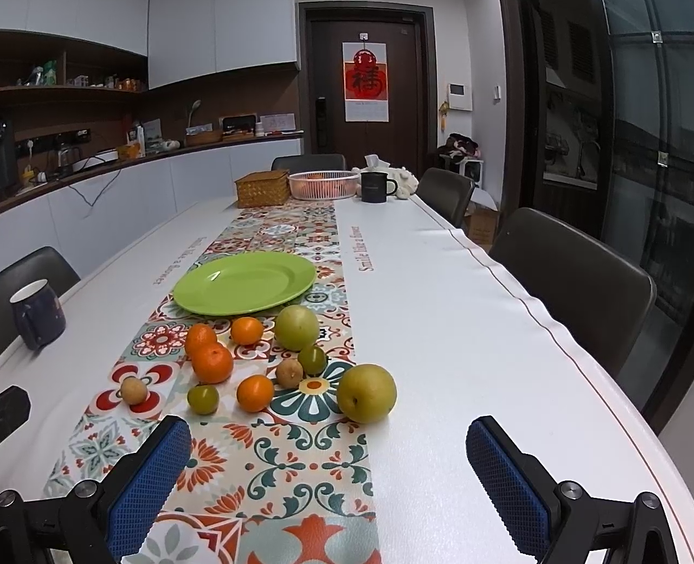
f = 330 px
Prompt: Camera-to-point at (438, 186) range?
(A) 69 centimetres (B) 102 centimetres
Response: (B) 102 centimetres

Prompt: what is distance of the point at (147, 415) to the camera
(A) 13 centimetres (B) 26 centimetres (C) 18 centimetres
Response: (B) 26 centimetres

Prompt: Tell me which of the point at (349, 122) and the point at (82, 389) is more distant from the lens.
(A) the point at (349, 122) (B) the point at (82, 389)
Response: (A) the point at (349, 122)

